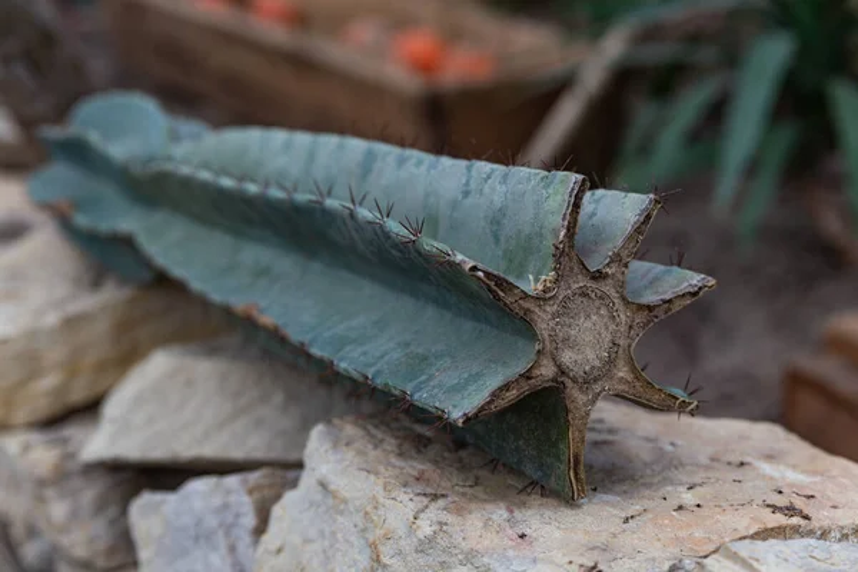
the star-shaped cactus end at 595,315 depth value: 27.9 in
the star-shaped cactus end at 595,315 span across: 5.5 in
